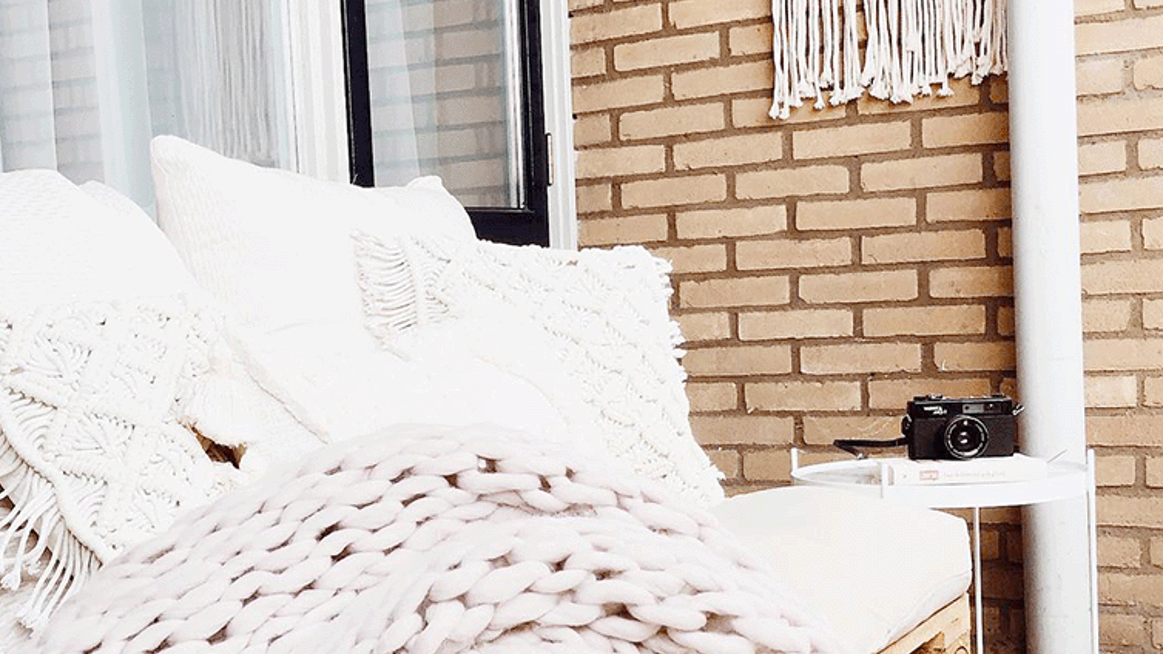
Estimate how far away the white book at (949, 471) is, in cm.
231.4
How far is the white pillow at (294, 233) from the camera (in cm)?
198.5
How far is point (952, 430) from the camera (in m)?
2.359
